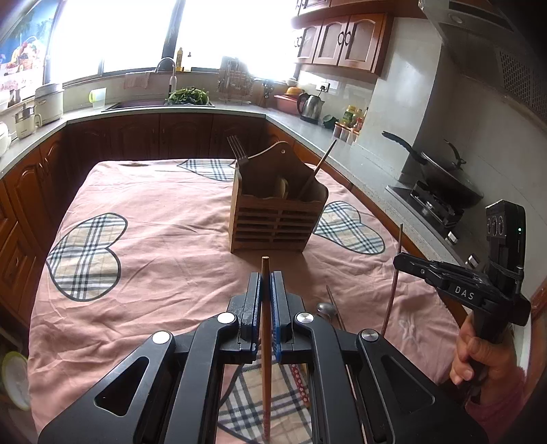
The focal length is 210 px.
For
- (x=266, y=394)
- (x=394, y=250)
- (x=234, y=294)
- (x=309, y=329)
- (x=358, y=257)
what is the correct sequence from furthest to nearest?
1. (x=394, y=250)
2. (x=358, y=257)
3. (x=234, y=294)
4. (x=266, y=394)
5. (x=309, y=329)

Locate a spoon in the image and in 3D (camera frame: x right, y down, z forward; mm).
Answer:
(326, 308), at (100, 133, 303)

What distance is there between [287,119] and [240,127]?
335 millimetres

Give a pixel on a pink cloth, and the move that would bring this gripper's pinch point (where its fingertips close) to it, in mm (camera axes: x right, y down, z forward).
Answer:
(163,239), offset (-176, -8, 216)

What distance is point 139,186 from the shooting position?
0.456 metres

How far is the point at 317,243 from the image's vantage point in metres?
0.432

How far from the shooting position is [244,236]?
1.147 feet

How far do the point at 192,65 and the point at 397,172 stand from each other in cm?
187.3

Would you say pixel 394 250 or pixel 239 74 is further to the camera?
pixel 239 74

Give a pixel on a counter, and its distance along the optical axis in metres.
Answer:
(239, 111), 1.256 metres

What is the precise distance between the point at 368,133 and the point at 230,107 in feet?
3.127

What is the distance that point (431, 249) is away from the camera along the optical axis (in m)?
0.419

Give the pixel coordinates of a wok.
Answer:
(444,174)

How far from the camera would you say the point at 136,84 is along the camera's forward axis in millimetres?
1234

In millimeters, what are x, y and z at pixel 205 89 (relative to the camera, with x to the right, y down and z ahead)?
(-494, -1147, 1494)

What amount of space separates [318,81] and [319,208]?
5.912ft

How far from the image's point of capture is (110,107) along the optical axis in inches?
41.67

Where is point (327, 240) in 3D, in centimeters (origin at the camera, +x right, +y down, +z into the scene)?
(14.1, 3.5, 44.8)

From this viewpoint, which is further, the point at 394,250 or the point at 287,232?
the point at 394,250

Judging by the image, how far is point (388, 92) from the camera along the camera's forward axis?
75.6cm

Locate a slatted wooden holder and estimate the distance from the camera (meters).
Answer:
[277, 218], 0.339 meters

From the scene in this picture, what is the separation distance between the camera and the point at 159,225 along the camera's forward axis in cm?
37.1

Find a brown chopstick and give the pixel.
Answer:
[265, 358]
